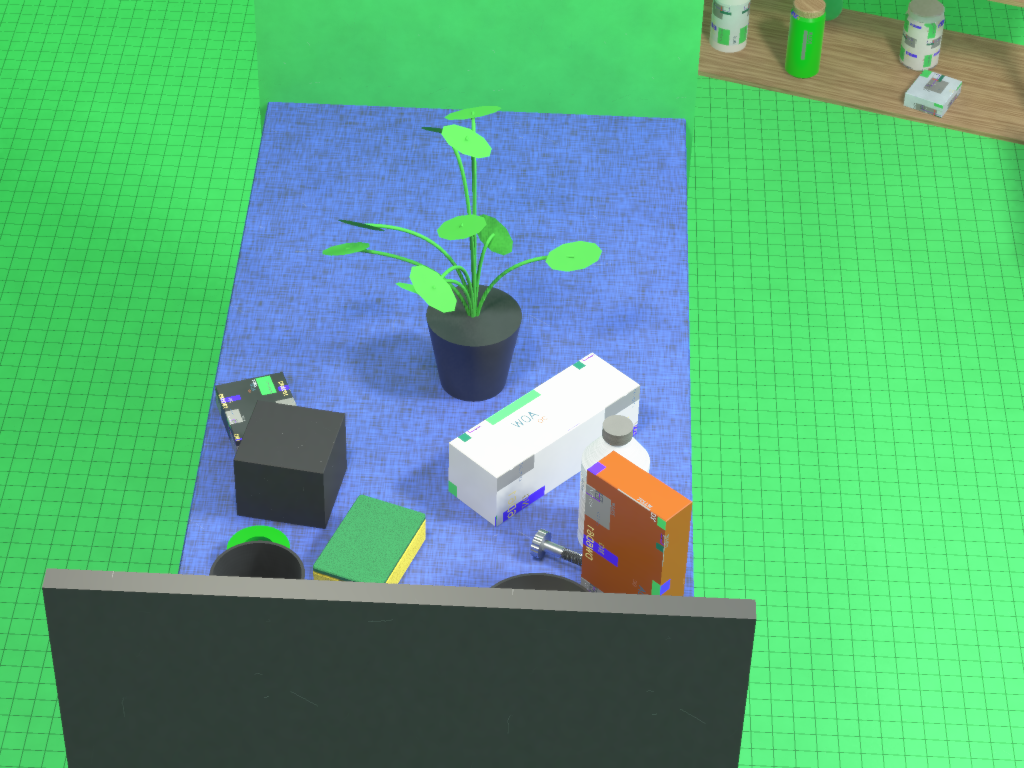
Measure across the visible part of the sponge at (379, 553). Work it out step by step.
True span ≈ 7.9 cm
Edges: (338, 528), (405, 569)
Span in pixels = √((405 − 338)² + (569 − 528)²) = 79 px
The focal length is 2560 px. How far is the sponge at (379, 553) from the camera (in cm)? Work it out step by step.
Depth = focal length × true span / span in pixels = 2560 × 7.9 / 79 = 256.0 cm
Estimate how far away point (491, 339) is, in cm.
266.4
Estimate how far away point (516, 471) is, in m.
2.560
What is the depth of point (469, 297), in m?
2.665
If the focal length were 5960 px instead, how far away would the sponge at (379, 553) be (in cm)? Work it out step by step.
Depth = focal length × true span / span in pixels = 5960 × 7.9 / 79 = 596.0 cm
